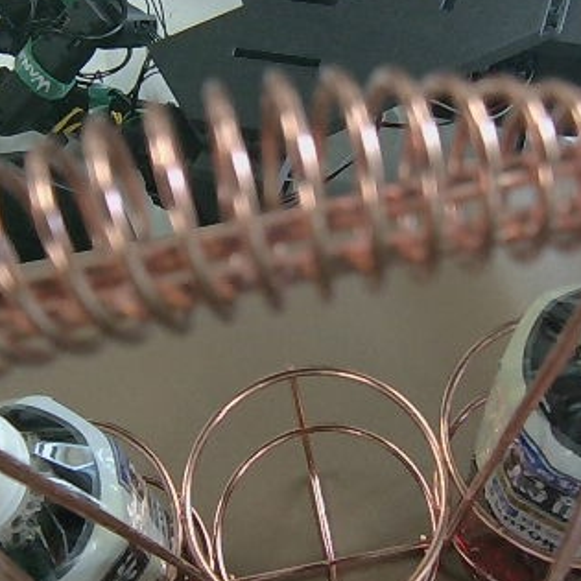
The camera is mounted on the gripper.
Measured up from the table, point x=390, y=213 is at thirteen inches.
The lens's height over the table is fifteen inches.
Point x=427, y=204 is thirteen inches above the table.
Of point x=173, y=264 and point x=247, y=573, point x=173, y=264 is higher.
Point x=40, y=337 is twelve inches above the table.
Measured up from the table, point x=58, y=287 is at thirteen inches.
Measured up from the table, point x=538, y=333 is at seven inches.
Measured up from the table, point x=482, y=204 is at thirteen inches.
